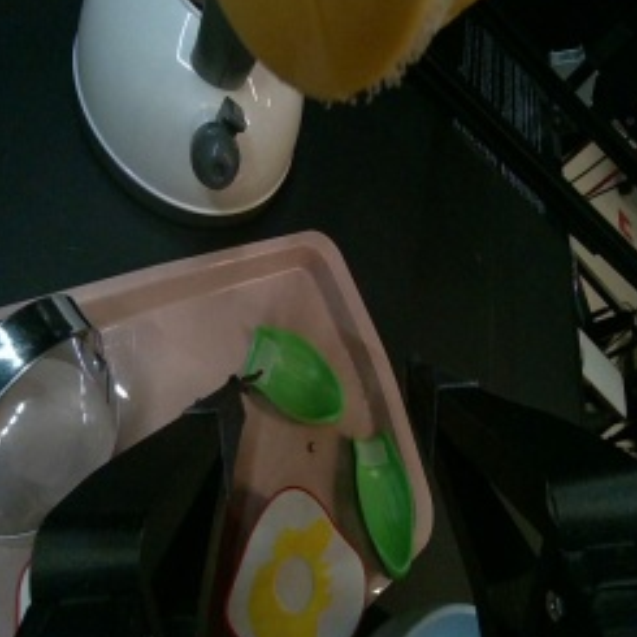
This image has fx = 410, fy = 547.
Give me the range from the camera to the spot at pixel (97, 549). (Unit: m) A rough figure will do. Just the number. 0.07
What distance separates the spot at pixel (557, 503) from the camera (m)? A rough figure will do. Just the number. 0.07
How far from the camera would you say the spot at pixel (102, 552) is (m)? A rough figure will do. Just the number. 0.07
